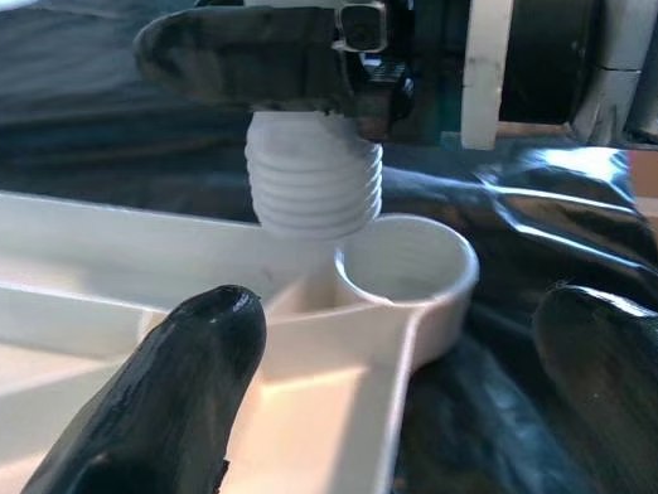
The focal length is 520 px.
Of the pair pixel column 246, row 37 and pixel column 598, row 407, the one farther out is pixel column 246, row 37.
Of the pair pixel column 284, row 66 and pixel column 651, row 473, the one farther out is pixel column 284, row 66.
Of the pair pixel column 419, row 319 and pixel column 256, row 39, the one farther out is pixel column 419, row 319.
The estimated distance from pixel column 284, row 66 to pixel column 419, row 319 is 110 millimetres.
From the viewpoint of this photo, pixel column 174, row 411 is 67 millimetres away.
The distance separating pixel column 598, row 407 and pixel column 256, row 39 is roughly 101 millimetres.
